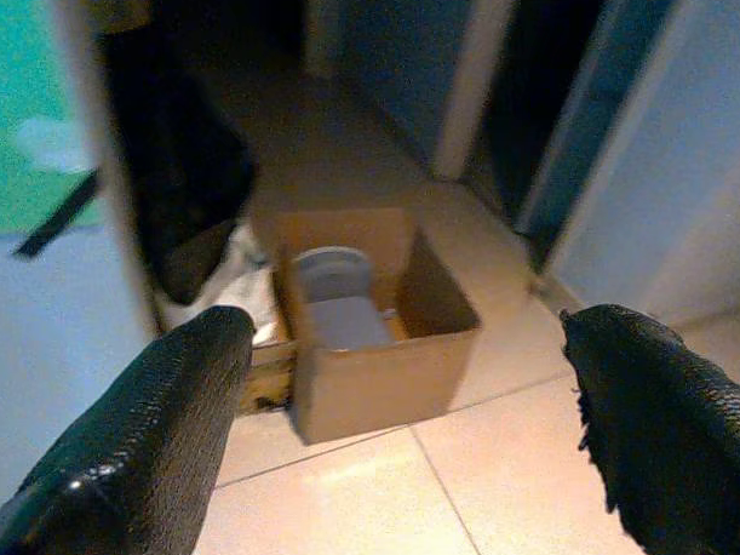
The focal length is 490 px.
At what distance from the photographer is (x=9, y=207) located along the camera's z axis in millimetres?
406

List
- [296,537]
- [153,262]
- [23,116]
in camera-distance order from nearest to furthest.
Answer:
[23,116] < [153,262] < [296,537]

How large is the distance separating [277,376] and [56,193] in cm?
56.0

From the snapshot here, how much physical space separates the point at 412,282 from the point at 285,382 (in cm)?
33.5

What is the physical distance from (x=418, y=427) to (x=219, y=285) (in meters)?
0.48

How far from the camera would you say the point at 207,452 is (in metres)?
0.08

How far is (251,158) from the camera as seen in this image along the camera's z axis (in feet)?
2.05

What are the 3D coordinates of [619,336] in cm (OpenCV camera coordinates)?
(4.3, 1.0, 8.4)

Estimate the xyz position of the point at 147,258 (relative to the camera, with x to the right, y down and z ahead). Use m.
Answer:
(-0.254, -0.021, 0.563)

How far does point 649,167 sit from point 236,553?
1.00m

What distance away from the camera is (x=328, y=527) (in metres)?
0.82

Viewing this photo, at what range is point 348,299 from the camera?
3.214 ft

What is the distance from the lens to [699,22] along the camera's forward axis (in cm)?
83.8

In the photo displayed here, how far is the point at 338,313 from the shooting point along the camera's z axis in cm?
95.4

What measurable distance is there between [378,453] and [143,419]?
2.994 feet

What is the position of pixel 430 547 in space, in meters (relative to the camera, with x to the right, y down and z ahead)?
(0.102, 0.451, 0.818)

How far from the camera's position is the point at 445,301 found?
0.93 meters

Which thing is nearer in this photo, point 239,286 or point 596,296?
point 239,286

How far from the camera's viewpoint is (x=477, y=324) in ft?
2.76

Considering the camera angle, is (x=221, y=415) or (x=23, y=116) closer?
(x=221, y=415)

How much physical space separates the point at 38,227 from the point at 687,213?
3.250ft

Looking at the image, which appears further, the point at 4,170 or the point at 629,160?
the point at 629,160

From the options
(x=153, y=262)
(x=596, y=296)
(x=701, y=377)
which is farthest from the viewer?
(x=596, y=296)
